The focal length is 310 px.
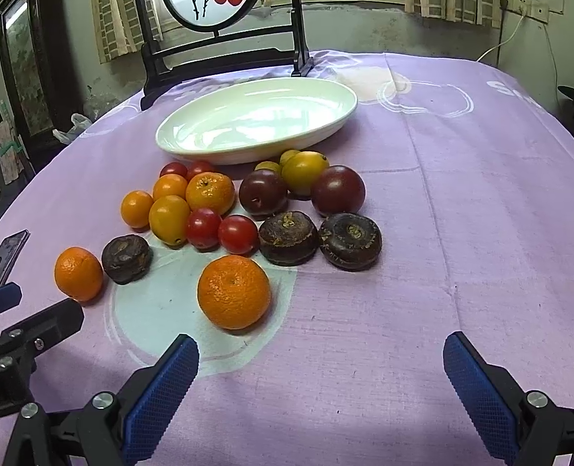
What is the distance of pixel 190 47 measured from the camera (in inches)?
21.06

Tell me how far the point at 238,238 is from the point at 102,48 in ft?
4.406

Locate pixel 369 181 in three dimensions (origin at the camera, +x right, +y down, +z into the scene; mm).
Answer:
(74, -47, 267)

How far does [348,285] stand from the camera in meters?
0.189

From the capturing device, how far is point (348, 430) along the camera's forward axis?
12.5 cm

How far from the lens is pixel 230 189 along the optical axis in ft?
0.831

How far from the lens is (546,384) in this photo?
0.109 m

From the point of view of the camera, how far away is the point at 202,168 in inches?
11.01

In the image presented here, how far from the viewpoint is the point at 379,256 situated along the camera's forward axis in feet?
0.666

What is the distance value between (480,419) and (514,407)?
1.7cm

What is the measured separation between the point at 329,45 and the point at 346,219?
1089 millimetres

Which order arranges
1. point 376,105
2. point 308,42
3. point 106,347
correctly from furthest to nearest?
1. point 308,42
2. point 376,105
3. point 106,347

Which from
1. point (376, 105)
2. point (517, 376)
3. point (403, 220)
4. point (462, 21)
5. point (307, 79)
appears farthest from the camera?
point (462, 21)

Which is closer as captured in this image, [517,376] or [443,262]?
[517,376]

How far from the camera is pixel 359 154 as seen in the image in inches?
11.89

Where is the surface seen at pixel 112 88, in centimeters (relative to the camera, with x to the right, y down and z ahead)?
(-93.9, -76.1, 128.2)

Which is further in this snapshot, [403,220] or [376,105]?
[376,105]

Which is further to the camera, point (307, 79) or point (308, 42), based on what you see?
point (308, 42)

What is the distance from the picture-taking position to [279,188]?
0.768 ft

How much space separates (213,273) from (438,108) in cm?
36.5

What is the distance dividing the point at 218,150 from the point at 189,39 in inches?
46.21

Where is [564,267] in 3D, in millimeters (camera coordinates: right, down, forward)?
(209, 23, 158)

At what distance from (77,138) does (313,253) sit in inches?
23.06
